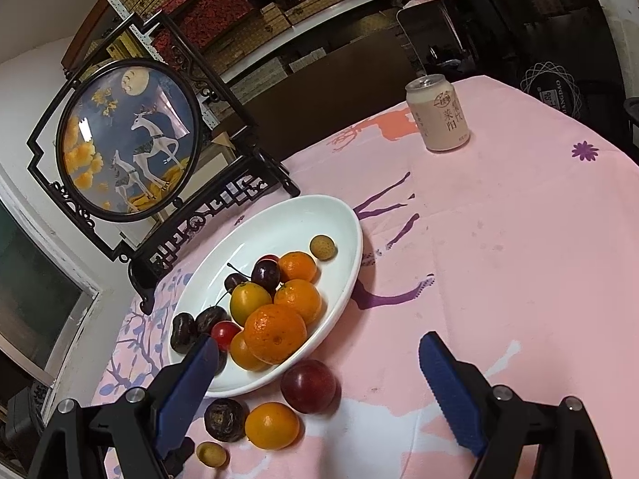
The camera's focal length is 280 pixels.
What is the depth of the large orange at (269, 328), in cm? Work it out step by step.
Actual span ≈ 4.0 cm
Edge pixels: (255, 311), (292, 354)
Span in pixels = √((292 − 255)² + (354 − 311)²) = 57 px
Distance from the camera = focal length × actual span / span in pixels = 280 × 4.0 / 57 = 19.6 cm
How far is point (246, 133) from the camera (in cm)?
44.5
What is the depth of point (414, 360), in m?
0.17
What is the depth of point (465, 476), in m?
0.10
